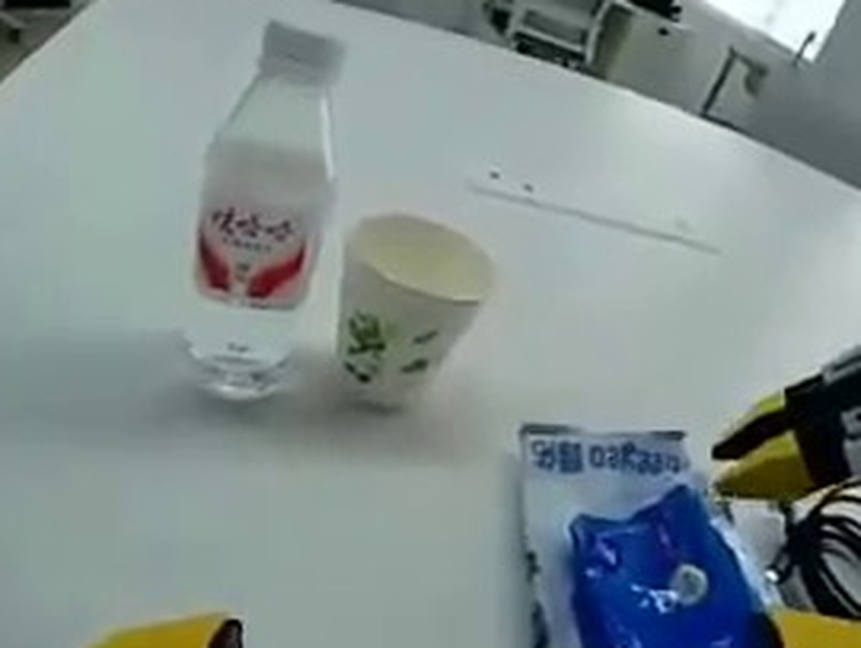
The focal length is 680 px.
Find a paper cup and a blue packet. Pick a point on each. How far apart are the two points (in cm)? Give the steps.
Paper cup: at (390, 352), depth ~ 31.4 cm
Blue packet: at (658, 588), depth ~ 28.3 cm
Offset in the image plane ~ 16.2 cm
Depth offset = 31.4 - 28.3 = 3.1 cm
Distance = sqrt(offset in the image plane**2 + depth offset**2) = sqrt(16.2**2 + 3.1**2) = 16.5 cm
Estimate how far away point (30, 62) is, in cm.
49.1
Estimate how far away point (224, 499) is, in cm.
26.1
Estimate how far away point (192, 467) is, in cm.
26.6
